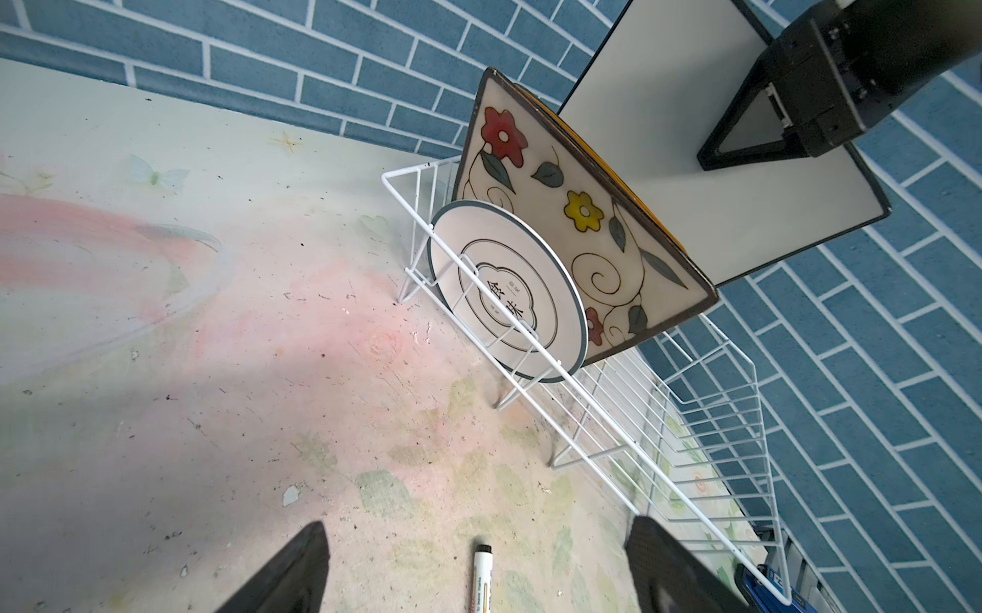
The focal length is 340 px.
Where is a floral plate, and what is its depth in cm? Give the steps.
Pixel: (574, 212)
Edges: (473, 113), (656, 333)
Apparent size = sqrt((656 - 473)**2 + (333 - 113)**2) = 286 px
Real size ~ 21.6 cm
Depth = focal length * real size / apparent size = 340 * 21.6 / 286 = 25.7 cm
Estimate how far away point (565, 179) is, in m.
0.250
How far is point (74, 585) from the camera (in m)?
0.171
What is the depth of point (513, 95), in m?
0.235
